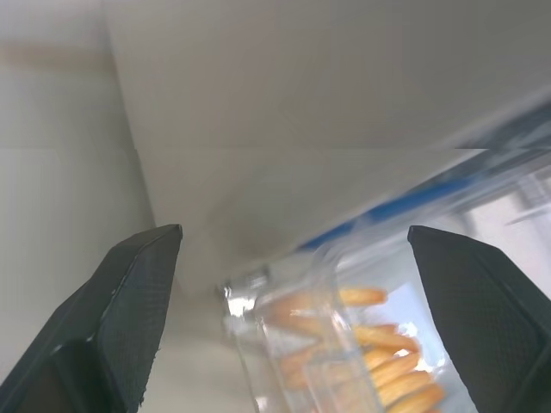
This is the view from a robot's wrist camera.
Estimate depth: the surface at (302, 360). Measure in m. Answer: 0.18 metres
Would the surface at (269, 347) be more than 0.4 metres from the camera in this shot? Return a boolean. Answer: false
Estimate how far from the lens the surface at (403, 372) is. Measure in m. Answer: 0.20 metres
How far does the camera sit from the surface at (290, 323)? Measure in m. Answer: 0.18 metres
The surface at (244, 396) — depth? Measure in m. Answer: 0.17 metres
